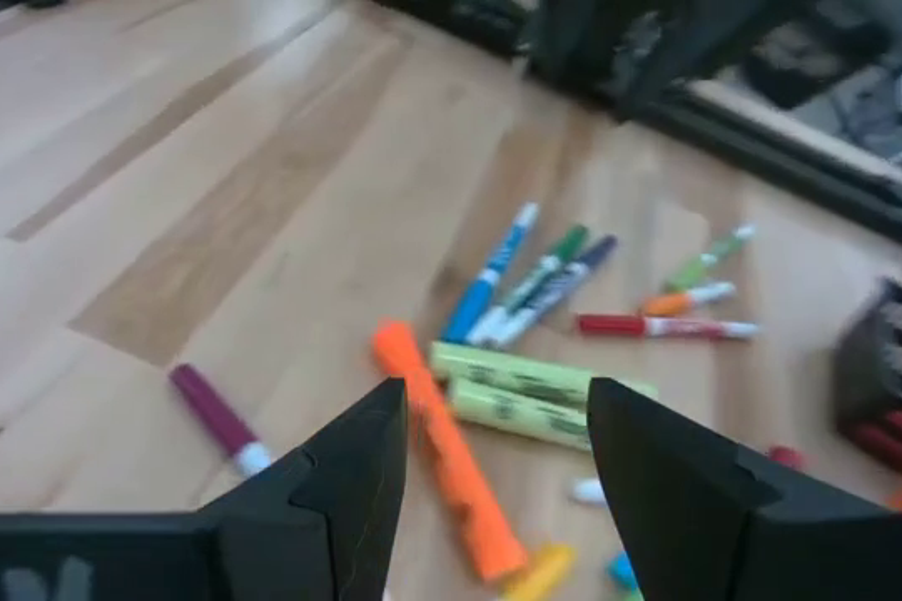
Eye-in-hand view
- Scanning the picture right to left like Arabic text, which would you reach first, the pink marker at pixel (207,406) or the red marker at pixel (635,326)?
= the red marker
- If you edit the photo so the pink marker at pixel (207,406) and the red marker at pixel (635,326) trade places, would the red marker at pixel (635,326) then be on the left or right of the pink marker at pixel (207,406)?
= left
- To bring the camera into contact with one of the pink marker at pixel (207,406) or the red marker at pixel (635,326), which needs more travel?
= the red marker
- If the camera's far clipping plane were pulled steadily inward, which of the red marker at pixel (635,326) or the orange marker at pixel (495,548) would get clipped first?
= the red marker
